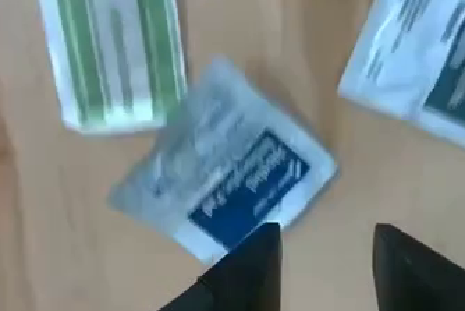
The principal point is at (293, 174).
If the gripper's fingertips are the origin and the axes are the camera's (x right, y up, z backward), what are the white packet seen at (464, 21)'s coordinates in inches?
(1.7, 2.6, -1.1)
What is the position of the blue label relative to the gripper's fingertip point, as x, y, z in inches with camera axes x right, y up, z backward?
(-0.7, 0.7, -1.1)
